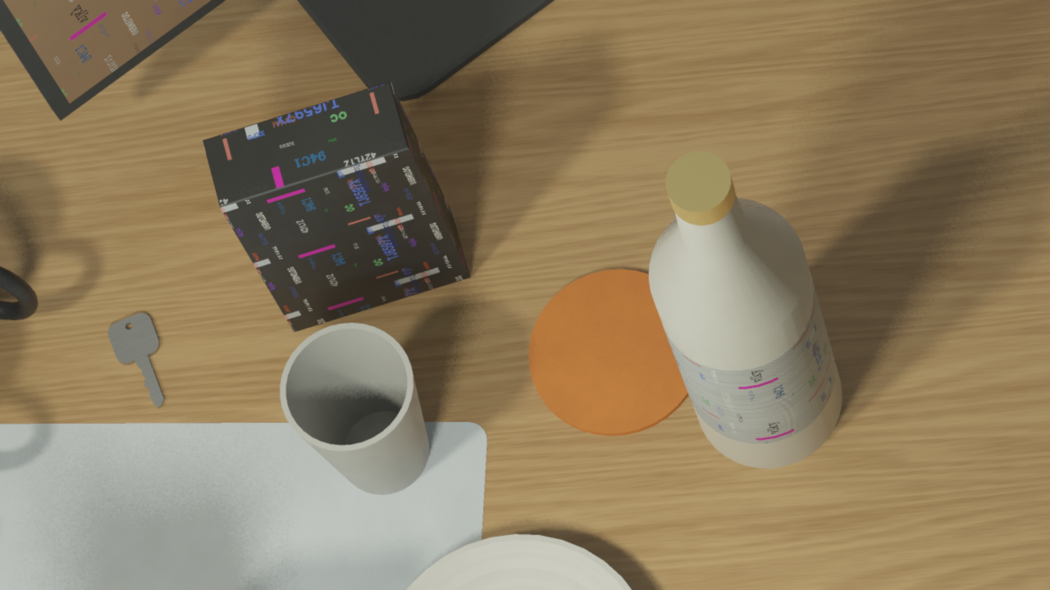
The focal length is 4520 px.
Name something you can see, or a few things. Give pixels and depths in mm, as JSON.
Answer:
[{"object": "cup", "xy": [358, 406], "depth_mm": 2351}, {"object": "bottle", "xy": [743, 319], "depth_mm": 2140}]

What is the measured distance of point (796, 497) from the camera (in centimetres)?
231.6

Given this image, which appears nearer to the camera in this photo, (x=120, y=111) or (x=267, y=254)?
(x=267, y=254)

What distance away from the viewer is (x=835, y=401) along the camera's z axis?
2.308 metres

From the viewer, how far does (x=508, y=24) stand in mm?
2425

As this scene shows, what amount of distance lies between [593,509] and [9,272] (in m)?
0.326

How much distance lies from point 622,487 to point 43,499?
308 mm

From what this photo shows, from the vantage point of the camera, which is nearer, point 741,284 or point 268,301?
point 741,284

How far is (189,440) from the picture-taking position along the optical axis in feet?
7.806

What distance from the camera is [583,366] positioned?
2355 mm

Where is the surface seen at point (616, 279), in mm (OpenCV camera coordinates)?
(48, -8, 2369)

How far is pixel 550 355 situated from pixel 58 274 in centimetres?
27.5

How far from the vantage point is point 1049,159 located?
2.359 m

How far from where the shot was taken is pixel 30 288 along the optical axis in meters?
2.354

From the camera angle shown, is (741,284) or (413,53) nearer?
(741,284)

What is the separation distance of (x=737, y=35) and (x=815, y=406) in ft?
0.790

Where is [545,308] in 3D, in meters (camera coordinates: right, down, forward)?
(0.011, 0.007, 2.370)

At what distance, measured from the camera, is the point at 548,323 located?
236.7 centimetres
